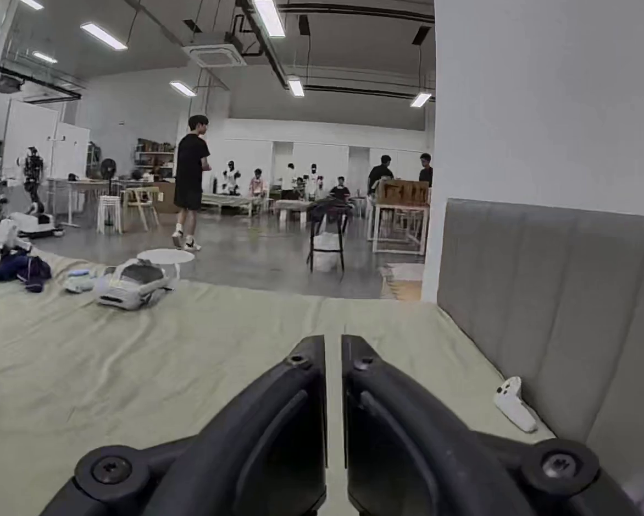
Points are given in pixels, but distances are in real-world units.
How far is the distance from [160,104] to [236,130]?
95.41 inches

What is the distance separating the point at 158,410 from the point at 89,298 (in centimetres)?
57.2

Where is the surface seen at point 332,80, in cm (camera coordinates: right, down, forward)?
(25.7, -464.5, 732.6)

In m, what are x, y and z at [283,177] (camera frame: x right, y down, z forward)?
(-0.934, -1.893, 7.216)

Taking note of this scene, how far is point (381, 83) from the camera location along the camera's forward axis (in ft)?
24.025

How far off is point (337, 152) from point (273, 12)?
3.910 meters

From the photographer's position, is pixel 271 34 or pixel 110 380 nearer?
pixel 110 380

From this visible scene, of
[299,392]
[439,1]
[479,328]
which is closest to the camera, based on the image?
[299,392]

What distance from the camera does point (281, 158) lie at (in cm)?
718.8

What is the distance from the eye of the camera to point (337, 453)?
0.419 meters

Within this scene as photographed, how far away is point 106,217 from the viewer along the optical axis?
4072 mm

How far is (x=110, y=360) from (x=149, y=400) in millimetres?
161

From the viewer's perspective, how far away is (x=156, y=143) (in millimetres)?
7065

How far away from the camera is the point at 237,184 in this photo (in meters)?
7.202

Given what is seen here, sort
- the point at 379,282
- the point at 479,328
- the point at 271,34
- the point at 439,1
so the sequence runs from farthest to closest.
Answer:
the point at 271,34 > the point at 379,282 > the point at 439,1 > the point at 479,328

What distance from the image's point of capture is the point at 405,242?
508.5cm

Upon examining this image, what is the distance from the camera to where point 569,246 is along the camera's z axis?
418mm

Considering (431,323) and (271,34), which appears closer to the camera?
(431,323)

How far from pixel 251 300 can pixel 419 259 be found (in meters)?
3.478

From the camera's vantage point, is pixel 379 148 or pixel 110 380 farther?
pixel 379 148

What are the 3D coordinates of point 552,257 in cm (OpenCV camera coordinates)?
(41.0, 1.5, 46.3)

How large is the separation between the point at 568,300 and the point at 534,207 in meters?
0.216

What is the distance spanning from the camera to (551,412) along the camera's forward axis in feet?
1.361
